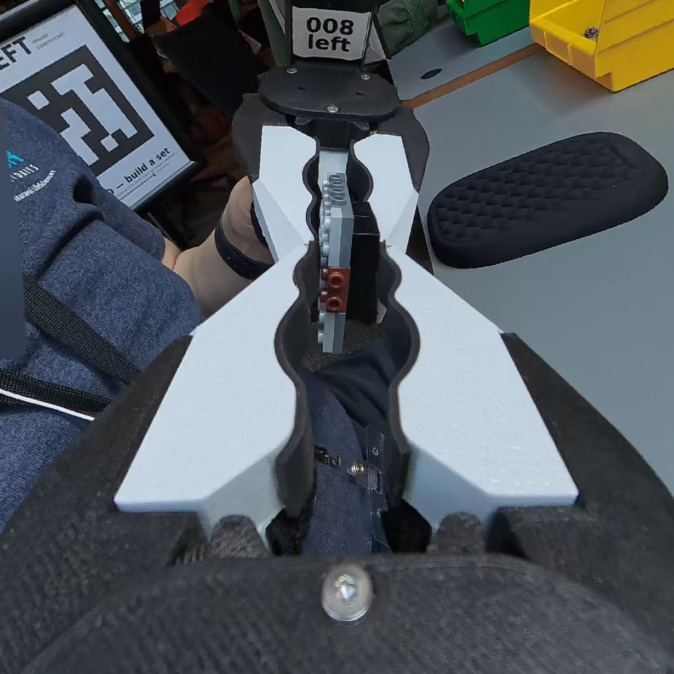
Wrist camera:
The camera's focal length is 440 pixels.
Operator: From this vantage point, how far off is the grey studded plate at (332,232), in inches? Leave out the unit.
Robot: 5.0
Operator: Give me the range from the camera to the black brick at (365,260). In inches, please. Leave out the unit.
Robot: 5.5
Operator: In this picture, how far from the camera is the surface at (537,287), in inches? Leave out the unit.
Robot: 12.2
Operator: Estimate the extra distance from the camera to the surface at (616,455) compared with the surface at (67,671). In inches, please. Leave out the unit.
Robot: 0.8
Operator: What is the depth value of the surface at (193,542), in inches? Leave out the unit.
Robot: 2.6
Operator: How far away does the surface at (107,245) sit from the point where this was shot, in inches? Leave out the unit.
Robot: 11.4
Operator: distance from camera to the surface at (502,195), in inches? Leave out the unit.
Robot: 14.5
